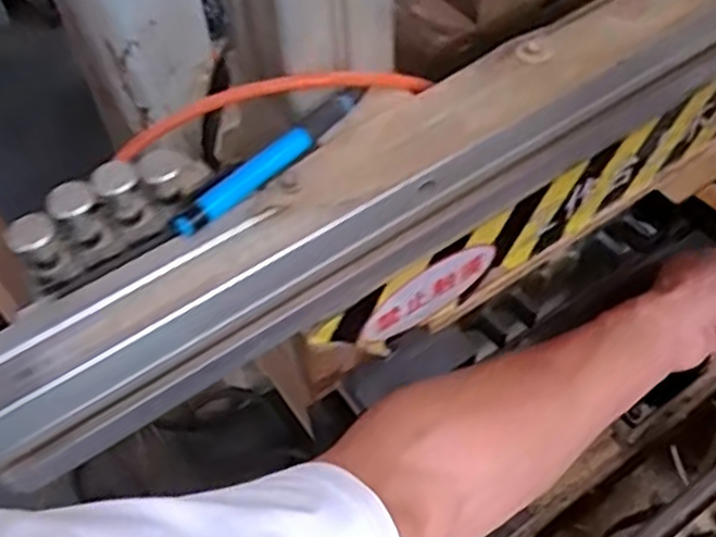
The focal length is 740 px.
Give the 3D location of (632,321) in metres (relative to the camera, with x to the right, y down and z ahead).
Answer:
(0.180, 0.035, 0.496)

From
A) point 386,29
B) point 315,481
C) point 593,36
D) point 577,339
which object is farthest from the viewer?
point 577,339

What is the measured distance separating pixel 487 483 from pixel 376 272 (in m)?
0.127

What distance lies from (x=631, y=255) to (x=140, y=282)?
0.491 metres

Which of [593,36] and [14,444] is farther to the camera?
[593,36]

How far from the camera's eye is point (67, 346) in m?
0.322

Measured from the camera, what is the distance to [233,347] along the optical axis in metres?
0.385

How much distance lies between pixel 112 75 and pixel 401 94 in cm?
66.8

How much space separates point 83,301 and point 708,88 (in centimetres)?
43.9

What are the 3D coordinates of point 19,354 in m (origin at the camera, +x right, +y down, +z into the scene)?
(-0.145, 0.037, 0.314)

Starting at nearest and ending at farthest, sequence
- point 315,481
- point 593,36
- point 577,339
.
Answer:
point 315,481, point 593,36, point 577,339

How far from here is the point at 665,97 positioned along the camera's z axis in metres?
0.495

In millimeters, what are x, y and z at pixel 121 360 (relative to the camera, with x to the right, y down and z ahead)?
(-107, 42, 333)

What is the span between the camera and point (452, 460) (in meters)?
0.380

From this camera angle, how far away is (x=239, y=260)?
345 millimetres

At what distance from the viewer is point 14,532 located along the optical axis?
221 mm

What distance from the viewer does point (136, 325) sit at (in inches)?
13.05

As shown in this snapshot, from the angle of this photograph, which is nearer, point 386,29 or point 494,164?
point 386,29

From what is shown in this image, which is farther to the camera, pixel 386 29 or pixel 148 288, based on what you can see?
pixel 386 29

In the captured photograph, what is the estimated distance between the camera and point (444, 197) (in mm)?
412

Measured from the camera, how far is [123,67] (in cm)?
93.3

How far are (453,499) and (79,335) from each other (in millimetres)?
200

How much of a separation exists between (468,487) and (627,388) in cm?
16.0
